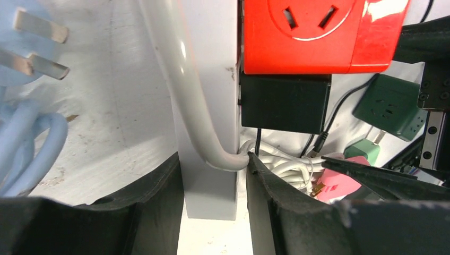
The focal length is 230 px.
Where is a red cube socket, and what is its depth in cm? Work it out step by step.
Position in the image: (323, 36)
Edge pixels: (244, 37), (398, 37)
Apparent size = 398 − 244 = 154 px
True size ≈ 6.0 cm
Depth = focal length × true size ÷ apparent size = 230 × 6.0 ÷ 154 = 9.0 cm
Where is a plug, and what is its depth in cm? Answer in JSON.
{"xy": [336, 185], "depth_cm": 26.3}
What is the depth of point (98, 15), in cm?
11.4
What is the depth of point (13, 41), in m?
0.085
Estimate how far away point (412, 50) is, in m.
0.156
